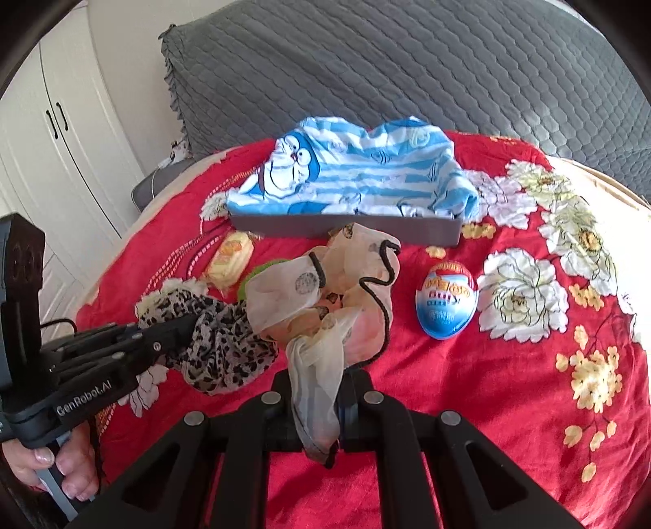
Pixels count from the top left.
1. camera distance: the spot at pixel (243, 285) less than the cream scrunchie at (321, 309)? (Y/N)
N
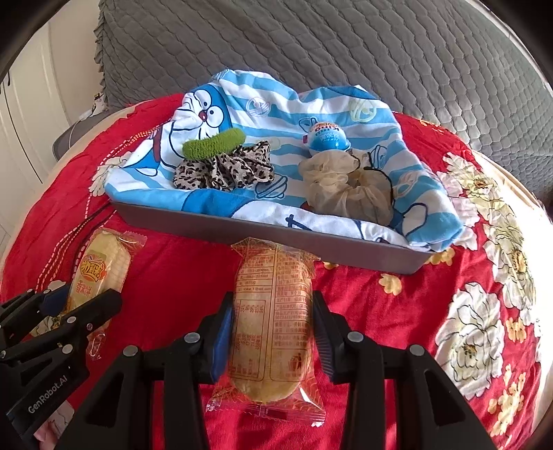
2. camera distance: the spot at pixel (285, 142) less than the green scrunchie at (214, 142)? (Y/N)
N
